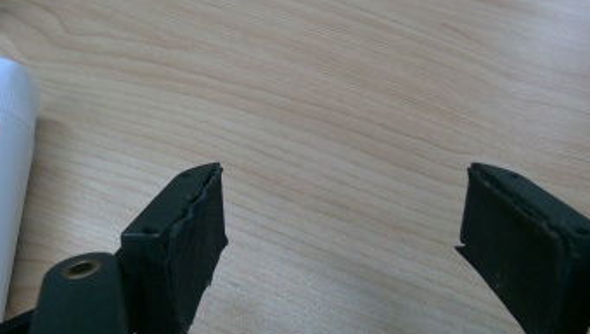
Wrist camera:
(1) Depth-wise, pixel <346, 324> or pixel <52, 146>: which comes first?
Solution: Going with pixel <346, 324>.
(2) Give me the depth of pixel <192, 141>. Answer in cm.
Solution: It's roughly 16.9 cm from the lens.
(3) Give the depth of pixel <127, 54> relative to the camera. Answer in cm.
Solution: Close to 20.0 cm.
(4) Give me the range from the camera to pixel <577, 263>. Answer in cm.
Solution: 6.1 cm, roughly.
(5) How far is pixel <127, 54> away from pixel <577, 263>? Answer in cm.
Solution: Around 20.8 cm.
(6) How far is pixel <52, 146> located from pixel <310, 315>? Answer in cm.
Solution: I get 13.0 cm.
